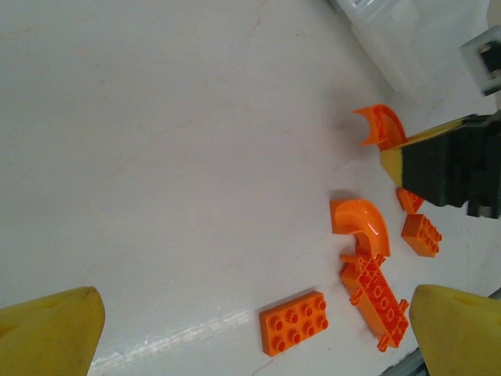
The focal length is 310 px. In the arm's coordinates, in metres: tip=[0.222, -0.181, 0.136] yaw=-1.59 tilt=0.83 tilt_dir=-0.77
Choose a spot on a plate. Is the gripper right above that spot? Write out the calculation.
Plate: pixel (293, 321)
Going straight down, the gripper lands at: (140, 263)
Gap right in the image ≈ 0.118 m
Gap up in the image ≈ -0.054 m
Image right, in the arm's axes = (cos(yaw), sin(yaw)) = (cos(-1.59), sin(-1.59)) = (-0.019, -1.000)
Image up, in the arm's axes = (-sin(yaw), cos(yaw)) = (1.000, -0.019)
Move = gap right × image right + gap up × image up = 0.118 × (-0.019, -1.000) + (-0.054) × (1.000, -0.019) = (-0.056, -0.117) m
Target = tip + move = (0.222, -0.181) + (-0.056, -0.117) = (0.166, -0.298) m
Length of the move = √((-0.056)² + (-0.117)²) = 0.130 m
Lined up (within 0.02 m)? 0.130 ≥ 0.02, so no
